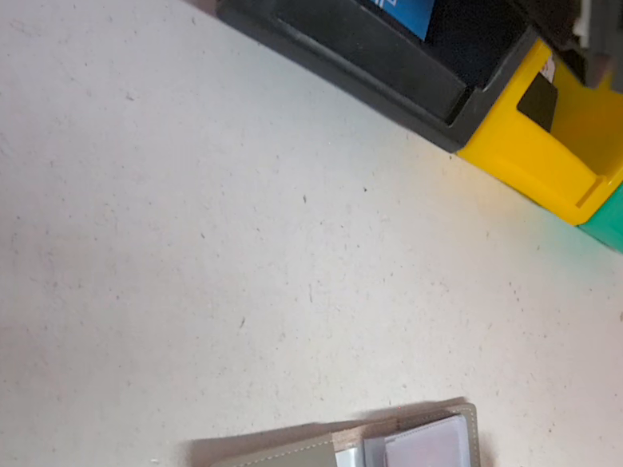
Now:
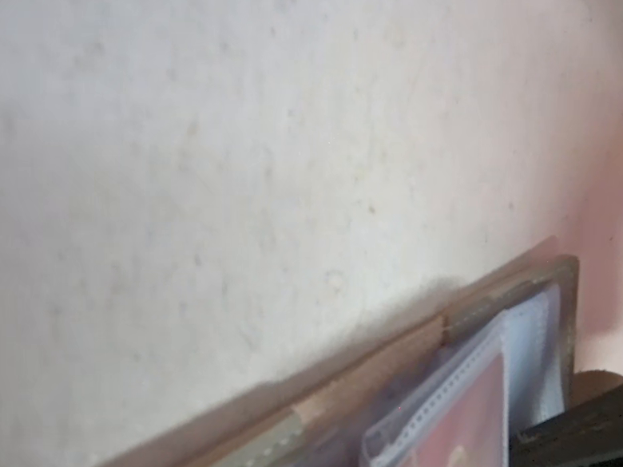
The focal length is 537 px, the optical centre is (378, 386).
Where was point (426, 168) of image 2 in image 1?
[350, 377]
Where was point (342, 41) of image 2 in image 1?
[308, 343]
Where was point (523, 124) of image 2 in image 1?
[407, 348]
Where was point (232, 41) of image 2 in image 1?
[271, 354]
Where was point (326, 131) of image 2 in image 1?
[304, 373]
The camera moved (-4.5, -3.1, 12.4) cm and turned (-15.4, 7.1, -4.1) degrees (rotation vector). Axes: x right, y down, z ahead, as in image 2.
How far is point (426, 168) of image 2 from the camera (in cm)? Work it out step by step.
Match in image 1: (350, 377)
Lens distortion: small, but non-square pixels can throw off triangulation
Depth by eye ≈ 9.2 cm
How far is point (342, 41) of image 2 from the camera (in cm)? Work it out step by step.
Match in image 1: (308, 343)
Lens distortion: small, but non-square pixels can throw off triangulation
Depth by eye ≈ 7.2 cm
